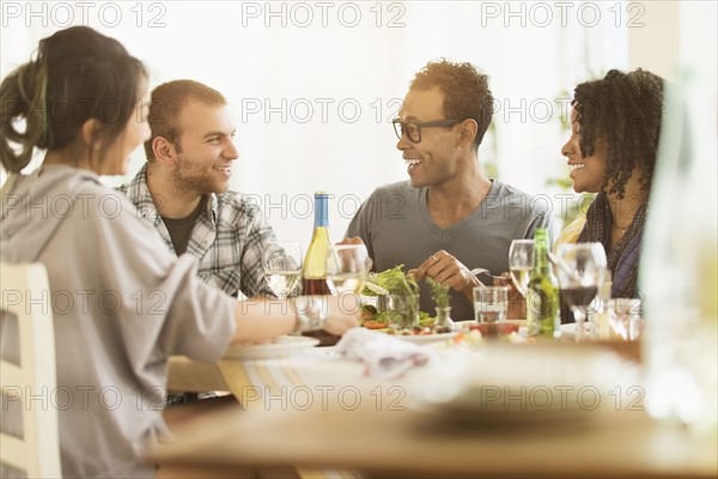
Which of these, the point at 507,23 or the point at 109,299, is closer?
the point at 109,299

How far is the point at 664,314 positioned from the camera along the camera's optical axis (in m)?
0.83

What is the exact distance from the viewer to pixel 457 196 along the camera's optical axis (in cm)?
329

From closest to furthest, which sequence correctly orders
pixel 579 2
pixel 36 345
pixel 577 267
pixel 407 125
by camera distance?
pixel 36 345 → pixel 577 267 → pixel 407 125 → pixel 579 2

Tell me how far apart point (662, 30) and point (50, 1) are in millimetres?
2999

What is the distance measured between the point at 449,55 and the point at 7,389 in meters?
3.91

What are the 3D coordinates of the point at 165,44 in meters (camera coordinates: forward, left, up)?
(5.02, 0.98, 0.98)

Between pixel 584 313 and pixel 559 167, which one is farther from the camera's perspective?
pixel 559 167

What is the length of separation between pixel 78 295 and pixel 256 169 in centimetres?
369

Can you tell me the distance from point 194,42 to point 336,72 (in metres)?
0.77

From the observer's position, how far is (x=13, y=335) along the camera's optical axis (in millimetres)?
1670

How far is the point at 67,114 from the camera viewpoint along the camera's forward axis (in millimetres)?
1795

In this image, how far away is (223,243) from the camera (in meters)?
2.92

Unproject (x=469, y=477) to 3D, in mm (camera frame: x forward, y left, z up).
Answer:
(676, -75, -162)

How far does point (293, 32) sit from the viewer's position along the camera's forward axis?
5.27 metres

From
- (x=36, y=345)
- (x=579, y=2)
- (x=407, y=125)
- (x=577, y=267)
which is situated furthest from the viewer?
(x=579, y=2)

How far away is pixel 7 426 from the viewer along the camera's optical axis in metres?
1.67

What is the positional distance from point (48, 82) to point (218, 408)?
100 cm

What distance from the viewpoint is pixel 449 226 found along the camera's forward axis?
321 centimetres

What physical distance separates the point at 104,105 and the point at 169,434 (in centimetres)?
61

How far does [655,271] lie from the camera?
2.65 ft

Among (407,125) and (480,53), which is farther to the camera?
(480,53)

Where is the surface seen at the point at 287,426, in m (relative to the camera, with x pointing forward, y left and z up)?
(0.81, 0.06, -0.15)
